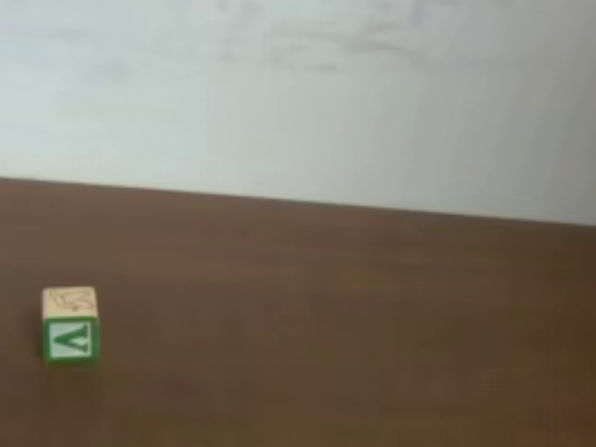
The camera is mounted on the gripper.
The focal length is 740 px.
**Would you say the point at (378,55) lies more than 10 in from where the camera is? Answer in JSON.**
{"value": true}

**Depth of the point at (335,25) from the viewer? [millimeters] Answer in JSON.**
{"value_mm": 575}

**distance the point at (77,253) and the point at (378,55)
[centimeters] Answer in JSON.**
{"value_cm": 27.5}

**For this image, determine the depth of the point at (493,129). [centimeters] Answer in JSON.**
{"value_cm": 62.3}

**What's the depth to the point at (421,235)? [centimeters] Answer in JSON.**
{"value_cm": 60.5}

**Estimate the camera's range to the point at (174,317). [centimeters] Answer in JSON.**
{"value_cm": 44.8}

